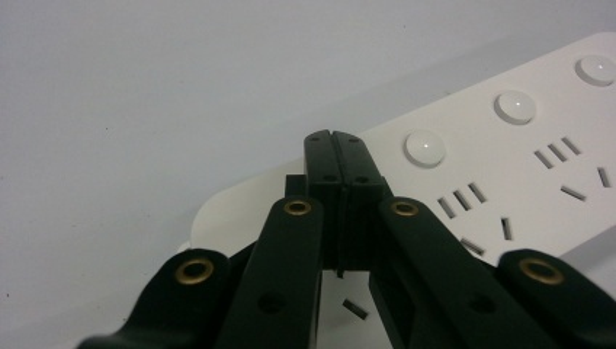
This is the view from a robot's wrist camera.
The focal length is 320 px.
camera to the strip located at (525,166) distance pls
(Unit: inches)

4.5

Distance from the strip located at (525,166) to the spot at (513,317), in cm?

8.5

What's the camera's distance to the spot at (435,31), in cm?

19.0

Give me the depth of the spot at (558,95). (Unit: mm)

128

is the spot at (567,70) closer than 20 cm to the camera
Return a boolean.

true

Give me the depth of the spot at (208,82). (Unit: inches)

6.9

